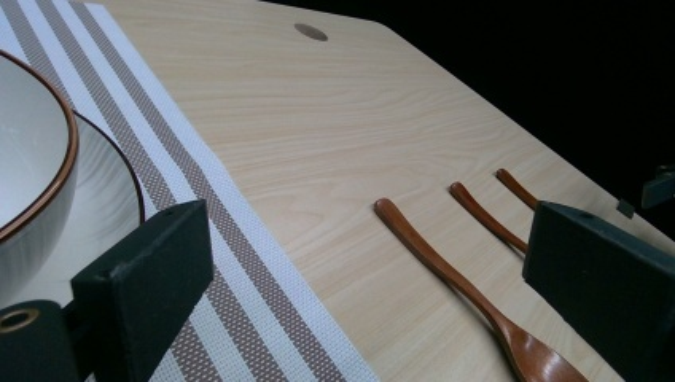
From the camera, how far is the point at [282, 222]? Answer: 8.3 in
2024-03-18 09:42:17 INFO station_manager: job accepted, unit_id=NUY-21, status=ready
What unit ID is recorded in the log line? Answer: The unit ID in the log line is NUY-21.
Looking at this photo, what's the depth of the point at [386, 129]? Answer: 13.8 in
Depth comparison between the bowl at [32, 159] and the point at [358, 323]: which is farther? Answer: the point at [358, 323]
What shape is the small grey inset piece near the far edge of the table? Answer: Oval
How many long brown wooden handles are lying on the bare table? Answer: Three
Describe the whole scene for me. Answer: A light wood-grain table holds a striped placemat on the left, with white dishes that have brown rims resting on it. Brown wooden utensils lie on the bare tabletop to the right, and dark gripper fingers reach in from both sides. The background beyond the table is black.
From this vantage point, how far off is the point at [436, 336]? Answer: 7.7 in
